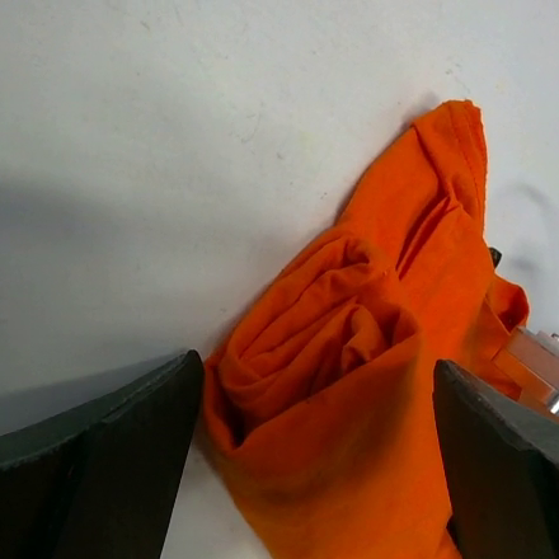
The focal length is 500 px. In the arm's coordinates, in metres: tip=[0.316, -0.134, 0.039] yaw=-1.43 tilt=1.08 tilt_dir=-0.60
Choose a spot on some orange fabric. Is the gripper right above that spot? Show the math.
Orange fabric: at (319, 435)
Spot straight below the gripper: (294, 362)
Gap right in the picture: about -0.002 m
Gap up in the picture: about -0.020 m
Picture right, in the arm's axes = (cos(yaw), sin(yaw)) = (cos(-1.43), sin(-1.43)) = (0.140, -0.990)
Picture up, in the arm's axes = (-sin(yaw), cos(yaw)) = (0.990, 0.140)
Move = gap right * picture right + gap up * picture up = -0.002 * (0.140, -0.990) + (-0.020) * (0.990, 0.140) = (-0.020, -0.001) m
Target = tip + move = (0.316, -0.134) + (-0.020, -0.001) = (0.296, -0.135) m
Length of the move = sqrt((-0.020)^2 + (-0.001)^2) = 0.02002 m
Lined up (within 0.02 m)? 0.02002 >= 0.02, so no
